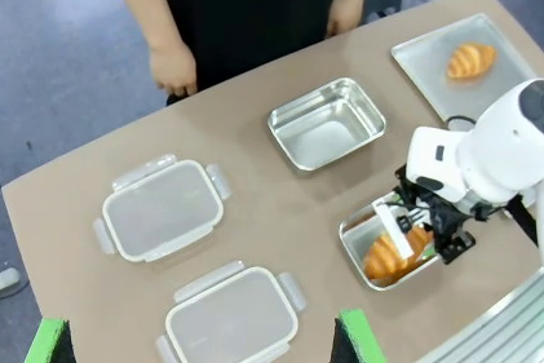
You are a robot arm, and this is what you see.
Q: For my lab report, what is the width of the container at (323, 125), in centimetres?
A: about 12.5 cm
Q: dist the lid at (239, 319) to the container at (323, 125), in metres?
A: about 0.375 m
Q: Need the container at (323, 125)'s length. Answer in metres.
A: about 0.182 m
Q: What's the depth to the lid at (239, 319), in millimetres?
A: about 711 mm
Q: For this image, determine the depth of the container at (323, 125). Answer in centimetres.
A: about 82.4 cm
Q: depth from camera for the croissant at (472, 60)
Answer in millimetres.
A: about 807 mm
